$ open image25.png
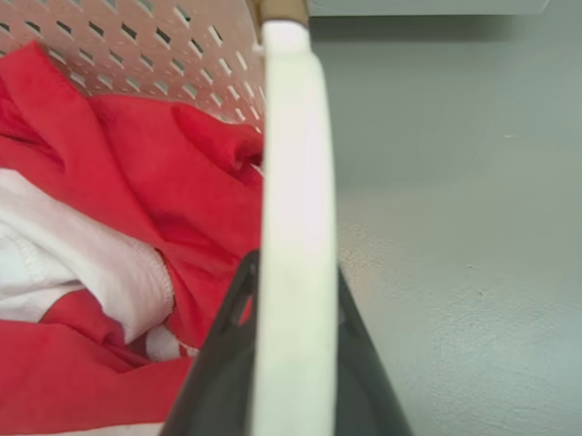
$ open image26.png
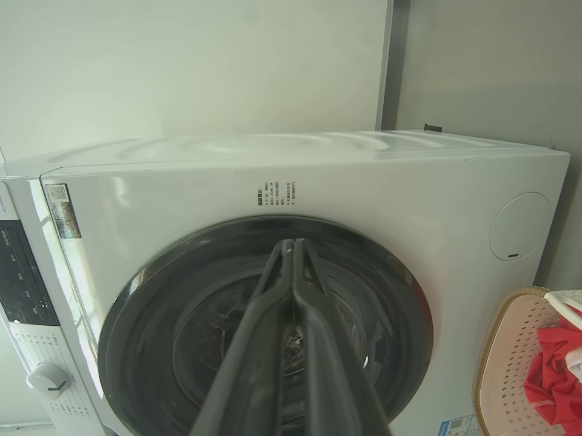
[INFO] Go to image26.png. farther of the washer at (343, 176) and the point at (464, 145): The point at (464, 145)
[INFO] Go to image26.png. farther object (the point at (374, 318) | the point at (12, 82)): The point at (12, 82)
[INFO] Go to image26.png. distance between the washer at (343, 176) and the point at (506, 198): 25.6 cm
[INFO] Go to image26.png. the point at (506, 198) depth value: 42.9 cm
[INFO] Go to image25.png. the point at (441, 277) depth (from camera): 22.6 cm
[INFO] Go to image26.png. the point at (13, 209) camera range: 39.6 cm
